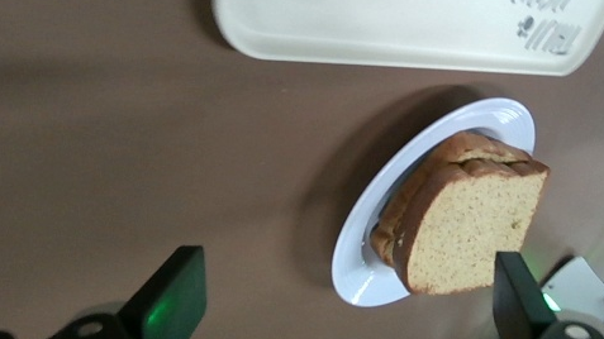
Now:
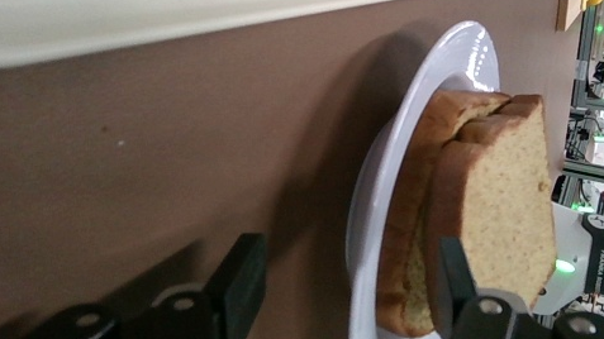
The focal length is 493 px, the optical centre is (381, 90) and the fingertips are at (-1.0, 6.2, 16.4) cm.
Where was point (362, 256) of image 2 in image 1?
[366, 194]
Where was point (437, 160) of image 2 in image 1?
[439, 169]
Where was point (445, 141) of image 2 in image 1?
[451, 161]
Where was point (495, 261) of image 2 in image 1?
[446, 243]
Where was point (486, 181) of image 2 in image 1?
[461, 195]
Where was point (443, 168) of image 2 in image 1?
[437, 175]
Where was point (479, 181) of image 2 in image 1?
[454, 192]
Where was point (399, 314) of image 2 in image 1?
[384, 245]
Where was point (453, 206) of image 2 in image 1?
[430, 197]
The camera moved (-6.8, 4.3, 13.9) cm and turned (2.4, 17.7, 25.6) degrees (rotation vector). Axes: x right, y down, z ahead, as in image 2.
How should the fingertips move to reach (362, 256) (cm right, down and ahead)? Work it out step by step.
Match in image 1: (366, 194)
Lens distortion: small
Corrected for the turn = (366, 194) rotated by (-2.4, -17.7, -25.6) degrees = (267, 251)
Parallax in x = 267 − 362 = -95 px
Pixels from centre = 267 − 381 = -114 px
Depth = (focal length × move right − pixels from centre × move ahead) ÷ parallax = (493 × (-6.8) − (-114) × 13.9) ÷ (-95) = (-3352.4 − (-1584.6)) ÷ (-95) = -1767.8 ÷ (-95) = 18.6 cm
Right of the camera = (x − centre x) × depth ÷ focal length = (362 − 381) × 18.6 ÷ 493 = -0.7 cm
Down from the camera = (y − centre y) × depth ÷ focal length = (256 − 90) × 18.6 ÷ 493 = 6.3 cm
From the fingertips = (right, down, depth) − fingertips = (-0.7, 6.3, 18.6) − (-1.0, 6.2, 16.4) = (0.3, 0.1, 2.2) cm
Is that point where the fingertips would close? no
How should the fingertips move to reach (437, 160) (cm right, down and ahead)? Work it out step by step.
Match in image 1: (439, 169)
Lens distortion: small
Corrected for the turn = (439, 169) rotated by (-2.4, -17.7, -25.6) degrees = (324, 191)
Parallax in x = 324 − 437 = -113 px
Pixels from centre = 324 − 381 = -57 px
Depth = (focal length × move right − pixels from centre × move ahead) ÷ parallax = (493 × (-6.8) − (-57) × 13.9) ÷ (-113) = (-3352.4 − (-792.3)) ÷ (-113) = -2560.1 ÷ (-113) = 22.7 cm
Right of the camera = (x − centre x) × depth ÷ focal length = (437 − 381) × 22.7 ÷ 493 = 2.6 cm
Down from the camera = (y − centre y) × depth ÷ focal length = (160 − 90) × 22.7 ÷ 493 = 3.2 cm
From the fingertips = (right, down, depth) − fingertips = (2.6, 3.2, 22.7) − (-1.0, 6.2, 16.4) = (3.6, -3.0, 6.3) cm
Is that point where the fingertips would close? no
